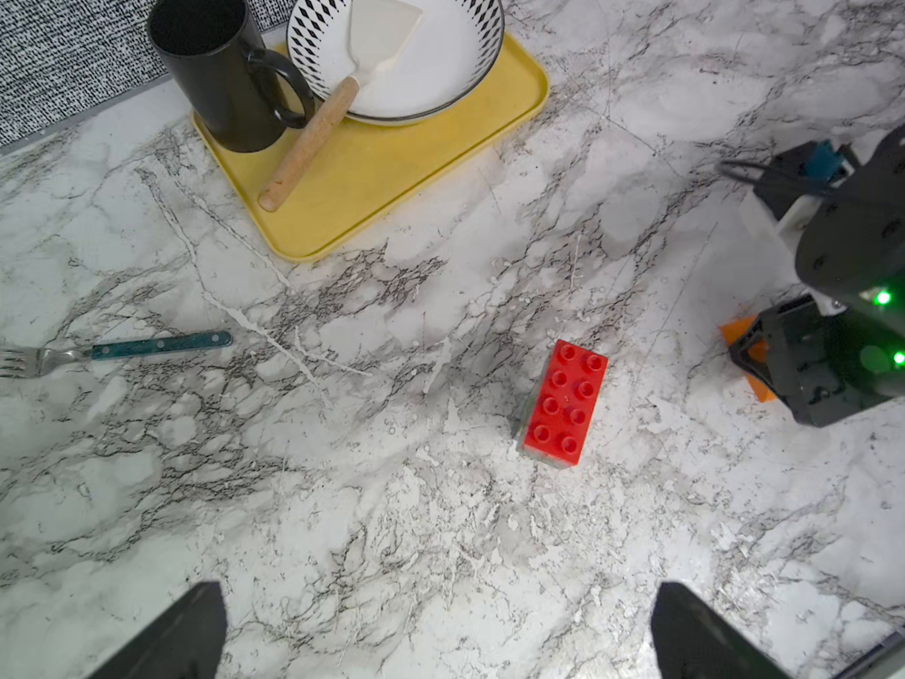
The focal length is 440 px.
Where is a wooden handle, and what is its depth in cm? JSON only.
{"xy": [330, 115], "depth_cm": 34.3}
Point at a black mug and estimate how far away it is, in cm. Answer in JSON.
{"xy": [202, 26], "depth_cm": 37.1}
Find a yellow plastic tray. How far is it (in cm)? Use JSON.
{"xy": [374, 164], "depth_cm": 40.8}
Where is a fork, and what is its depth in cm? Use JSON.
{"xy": [0, 362], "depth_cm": 36.9}
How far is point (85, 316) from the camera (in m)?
0.380
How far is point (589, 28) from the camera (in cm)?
44.6
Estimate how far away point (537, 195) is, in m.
0.396
